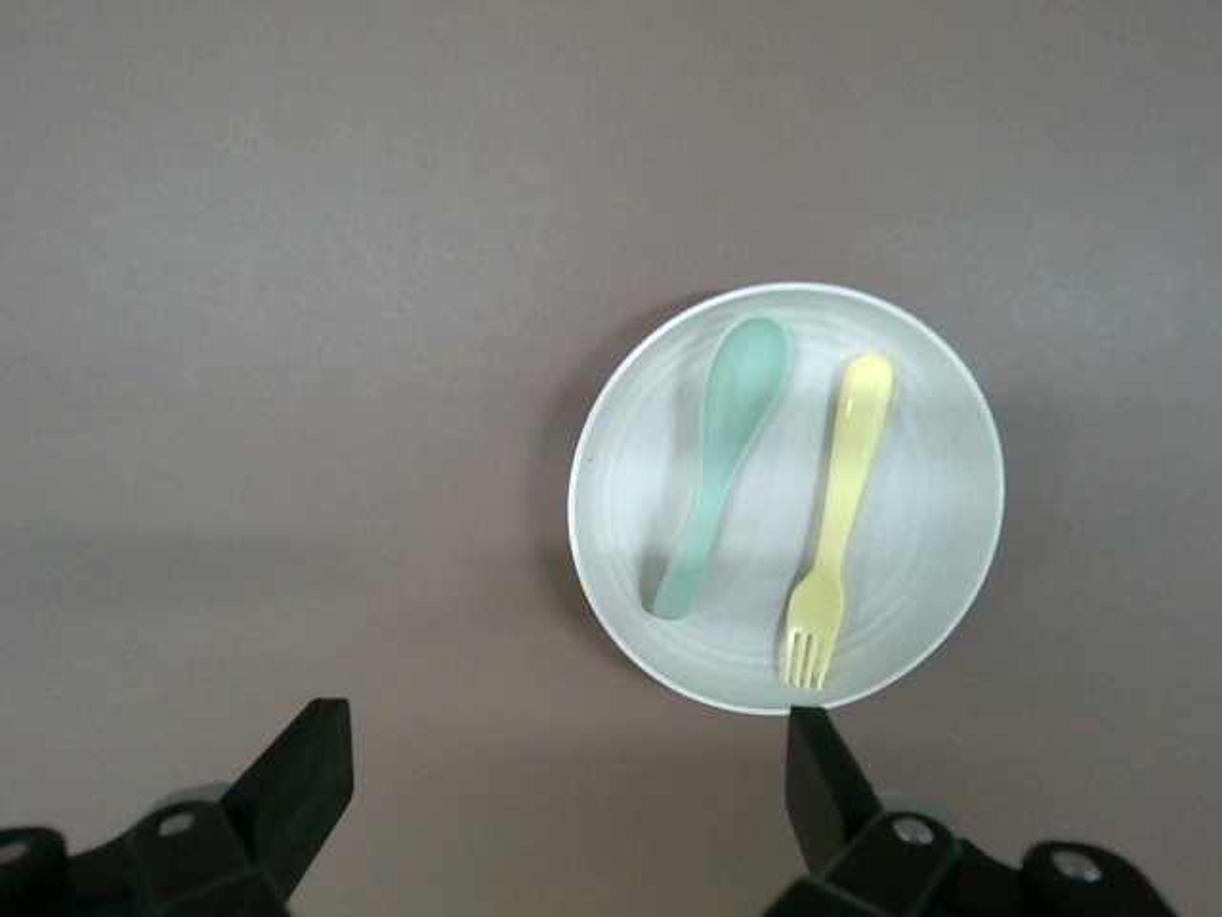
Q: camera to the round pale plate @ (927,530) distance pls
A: ~36.1cm
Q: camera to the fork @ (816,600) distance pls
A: ~36.0cm
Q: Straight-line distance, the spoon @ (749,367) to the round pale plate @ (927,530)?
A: ~12.3cm
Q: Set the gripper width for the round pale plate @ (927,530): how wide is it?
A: ~19.9cm
